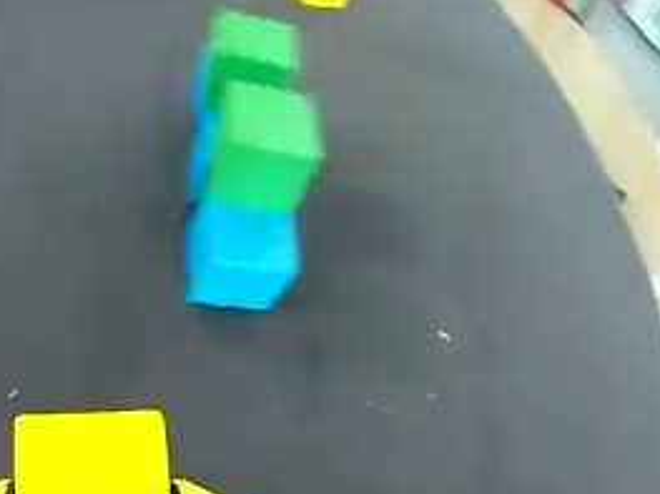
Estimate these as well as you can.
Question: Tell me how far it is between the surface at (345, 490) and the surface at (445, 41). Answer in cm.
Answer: 35 cm

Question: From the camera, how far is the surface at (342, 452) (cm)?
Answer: 18 cm

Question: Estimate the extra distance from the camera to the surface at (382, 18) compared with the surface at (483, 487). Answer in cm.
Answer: 19 cm

